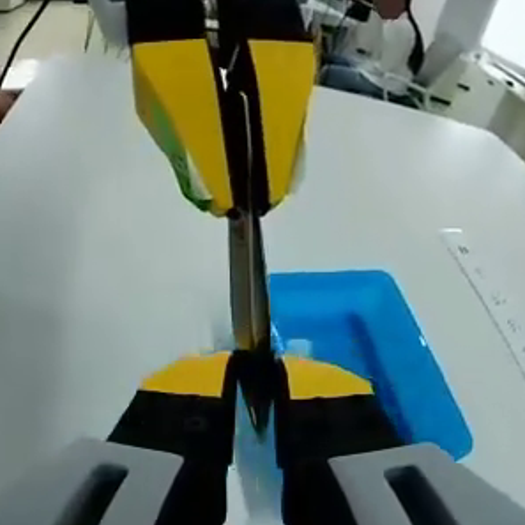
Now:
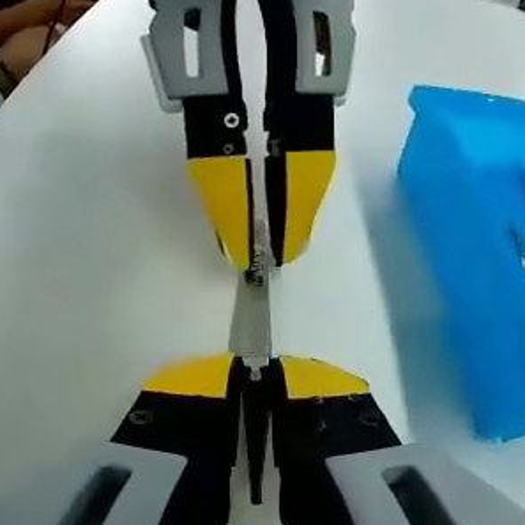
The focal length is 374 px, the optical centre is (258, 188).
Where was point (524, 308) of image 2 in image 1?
hidden
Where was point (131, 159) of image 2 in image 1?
[50, 307]
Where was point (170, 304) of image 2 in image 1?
[90, 421]
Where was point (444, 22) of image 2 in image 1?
[321, 140]
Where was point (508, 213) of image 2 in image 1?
[332, 348]
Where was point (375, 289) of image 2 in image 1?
hidden
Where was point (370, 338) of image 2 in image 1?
hidden
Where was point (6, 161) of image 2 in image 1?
out of view
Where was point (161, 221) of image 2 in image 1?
[77, 362]
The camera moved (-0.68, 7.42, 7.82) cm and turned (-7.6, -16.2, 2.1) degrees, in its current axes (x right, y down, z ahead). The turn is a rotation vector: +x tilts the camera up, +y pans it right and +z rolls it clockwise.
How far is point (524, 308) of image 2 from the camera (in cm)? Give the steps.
In image 1: hidden, so can't triangulate
Depth by eye ≈ 9.2 cm
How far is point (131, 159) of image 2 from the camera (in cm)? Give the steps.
In image 1: (50, 307)
Lens distortion: too large to triangulate
Depth by eye ≈ 20.2 cm
